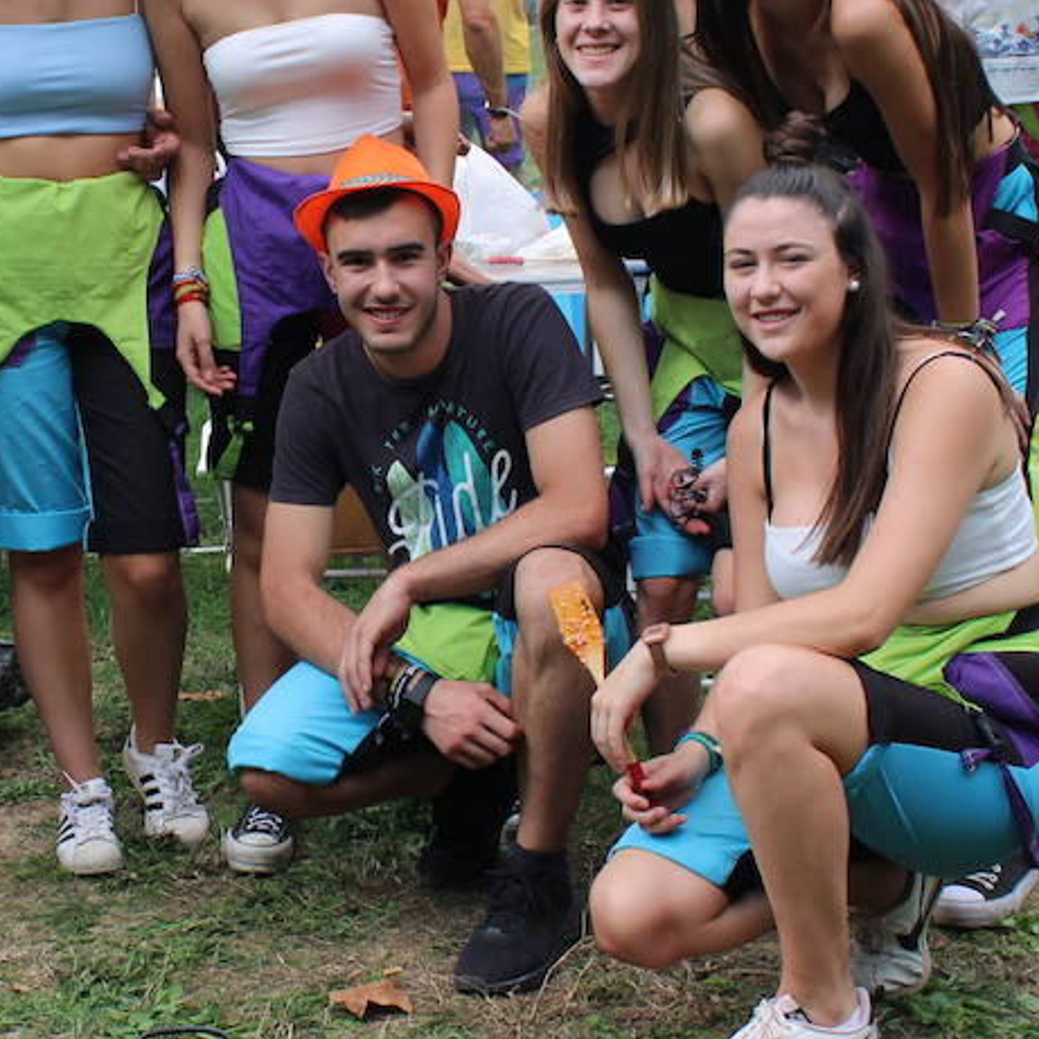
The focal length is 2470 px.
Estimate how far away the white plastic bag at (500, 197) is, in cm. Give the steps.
Endpoints: (482, 146), (482, 265)
Physical size: about 30.3 cm
Size in pixels = 265 - 146 = 119 px
Distance = focal length * physical size / size in pixels = 2470 * 30.3 / 119 = 628.9 cm
